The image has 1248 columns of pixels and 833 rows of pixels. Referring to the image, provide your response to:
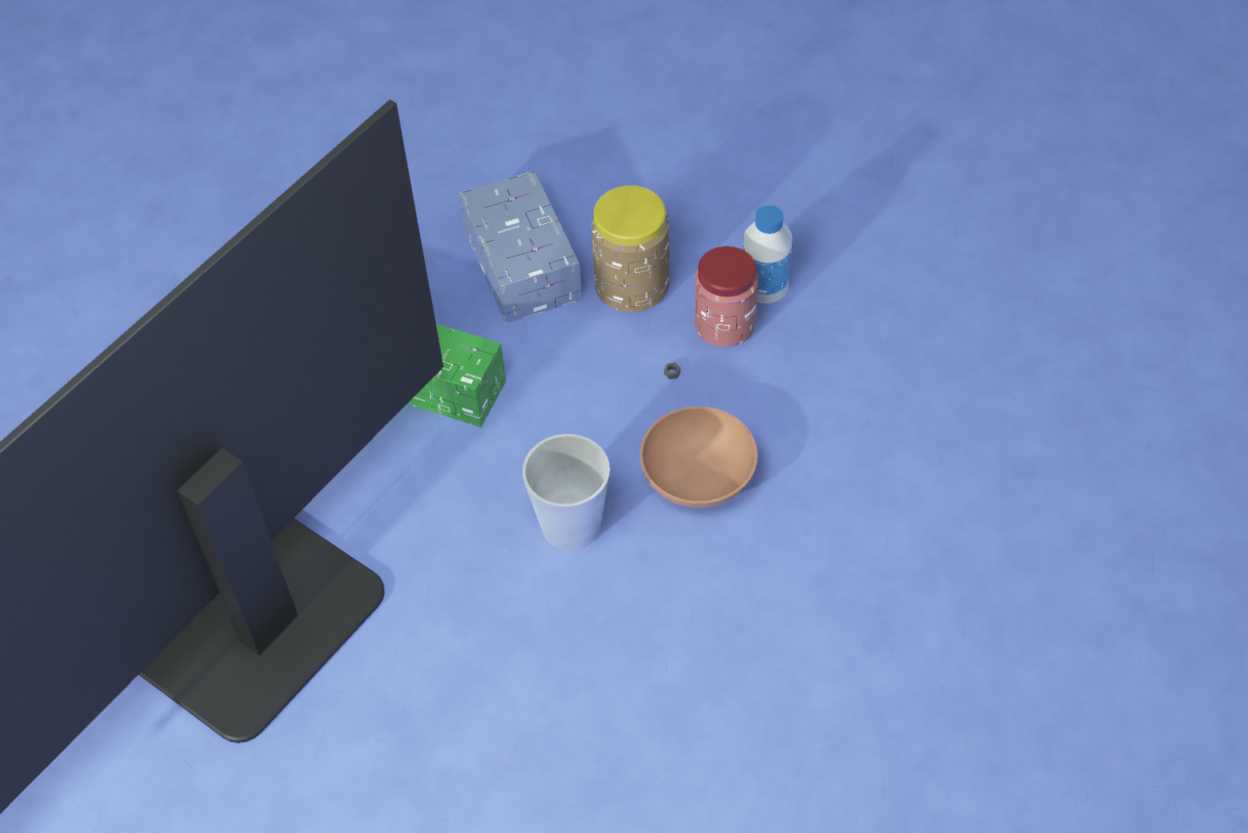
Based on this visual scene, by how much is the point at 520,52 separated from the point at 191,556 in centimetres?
90.6

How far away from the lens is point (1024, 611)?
1.714 m

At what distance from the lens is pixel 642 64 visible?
2.180m

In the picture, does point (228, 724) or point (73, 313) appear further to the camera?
point (73, 313)

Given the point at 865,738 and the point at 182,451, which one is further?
the point at 865,738

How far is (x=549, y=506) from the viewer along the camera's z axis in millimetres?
1684

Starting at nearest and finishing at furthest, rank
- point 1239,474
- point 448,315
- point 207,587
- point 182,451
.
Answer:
point 182,451
point 207,587
point 1239,474
point 448,315

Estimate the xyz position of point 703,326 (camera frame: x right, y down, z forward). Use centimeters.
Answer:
(8.7, -9.8, 189.7)

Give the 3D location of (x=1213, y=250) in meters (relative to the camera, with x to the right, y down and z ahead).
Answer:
(0.671, -0.189, 1.980)

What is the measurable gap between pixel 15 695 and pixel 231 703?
0.265 metres

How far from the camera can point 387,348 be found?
1665 millimetres

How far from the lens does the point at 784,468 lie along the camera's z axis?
1.819 meters

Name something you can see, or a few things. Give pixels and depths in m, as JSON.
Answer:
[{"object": "box", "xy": [521, 247], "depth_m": 1.921}, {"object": "monitor", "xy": [214, 469], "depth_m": 1.496}]

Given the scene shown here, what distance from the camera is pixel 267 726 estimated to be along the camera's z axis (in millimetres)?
1659

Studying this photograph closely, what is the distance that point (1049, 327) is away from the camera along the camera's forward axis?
75.62 inches

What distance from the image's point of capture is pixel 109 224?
2.044 meters

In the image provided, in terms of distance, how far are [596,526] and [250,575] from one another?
1.148 feet

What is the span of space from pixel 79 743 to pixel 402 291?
0.530 meters
